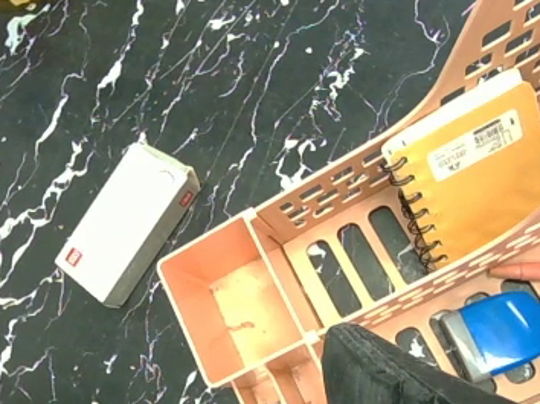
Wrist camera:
answer left or right: which way must the small white box near x=144, y=200 move to be horizontally centred in the image? -> right
Answer right or left: where is the notebook relative to the small white box near x=144, y=200 in the photo? -> right
Would you say the small white box near x=144, y=200 is wider than 0.09 meters? Reply YES or NO. -> NO.
